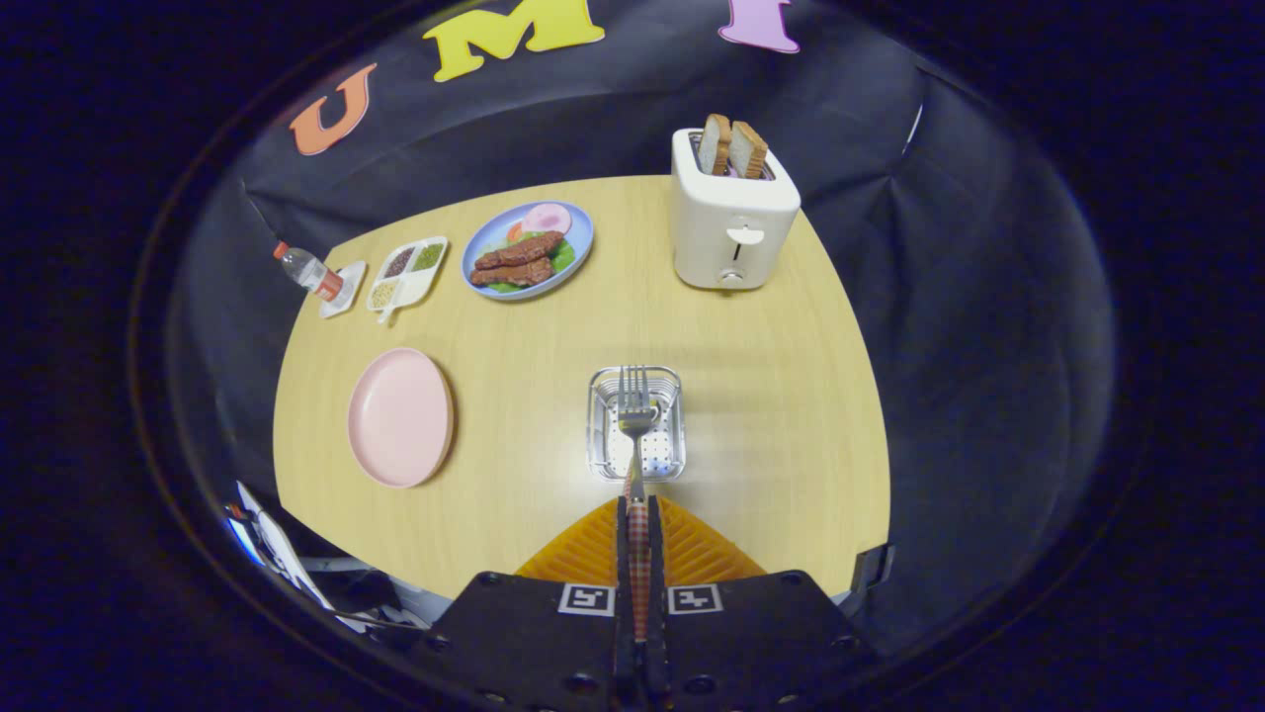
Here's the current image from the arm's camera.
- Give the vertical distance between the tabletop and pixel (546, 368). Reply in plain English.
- It's 0 millimeters up.
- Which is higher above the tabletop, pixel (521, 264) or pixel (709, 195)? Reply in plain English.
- Pixel (709, 195) is higher.
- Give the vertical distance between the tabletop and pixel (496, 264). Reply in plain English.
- It's 41 millimeters up.
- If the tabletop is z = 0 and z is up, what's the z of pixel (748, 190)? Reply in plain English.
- It's 174 millimeters up.
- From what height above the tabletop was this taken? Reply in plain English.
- It's 345 millimeters up.
